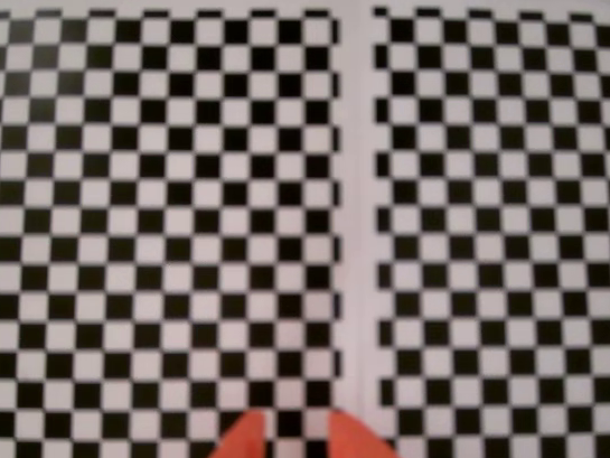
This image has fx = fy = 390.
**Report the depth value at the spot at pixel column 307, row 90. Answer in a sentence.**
The spot at pixel column 307, row 90 is at a depth of 3.7 inches.

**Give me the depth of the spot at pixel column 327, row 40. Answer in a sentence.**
From where the picture was taken, the spot at pixel column 327, row 40 is about 3.8 inches away.

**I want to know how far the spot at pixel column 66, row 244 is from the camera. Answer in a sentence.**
The spot at pixel column 66, row 244 sits 3.6 inches from the camera.

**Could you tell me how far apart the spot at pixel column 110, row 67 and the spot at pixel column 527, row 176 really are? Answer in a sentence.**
distance from the spot at pixel column 110, row 67 to the spot at pixel column 527, row 176 is roughly 4.1 inches

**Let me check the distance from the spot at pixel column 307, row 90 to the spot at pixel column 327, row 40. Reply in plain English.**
Straight-line distance, the spot at pixel column 307, row 90 to the spot at pixel column 327, row 40: 0.5 inches.

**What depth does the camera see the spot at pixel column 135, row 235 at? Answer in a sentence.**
Measured from the camera, the spot at pixel column 135, row 235 is 3.7 inches away.

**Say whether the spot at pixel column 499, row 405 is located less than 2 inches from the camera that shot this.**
no

